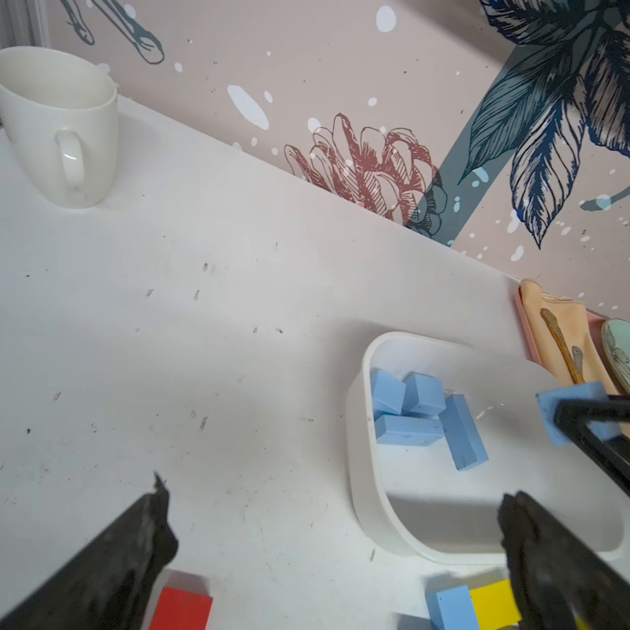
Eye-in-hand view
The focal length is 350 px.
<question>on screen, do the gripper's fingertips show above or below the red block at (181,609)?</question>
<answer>above</answer>
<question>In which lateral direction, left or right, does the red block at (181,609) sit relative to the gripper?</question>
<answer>left</answer>
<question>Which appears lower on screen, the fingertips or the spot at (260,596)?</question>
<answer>the spot at (260,596)</answer>
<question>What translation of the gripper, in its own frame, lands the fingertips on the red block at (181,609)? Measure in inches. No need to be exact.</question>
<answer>3 inches to the left, 6 inches down, 2 inches forward</answer>
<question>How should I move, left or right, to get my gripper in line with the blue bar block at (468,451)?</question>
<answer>right</answer>
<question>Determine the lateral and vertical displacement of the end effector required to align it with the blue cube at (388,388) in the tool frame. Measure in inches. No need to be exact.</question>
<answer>2 inches to the right, 5 inches down</answer>
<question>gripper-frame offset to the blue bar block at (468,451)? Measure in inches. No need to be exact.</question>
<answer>5 inches to the right, 7 inches down, 7 inches forward</answer>
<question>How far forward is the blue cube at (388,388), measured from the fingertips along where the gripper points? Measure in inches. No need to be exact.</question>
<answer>8 inches</answer>
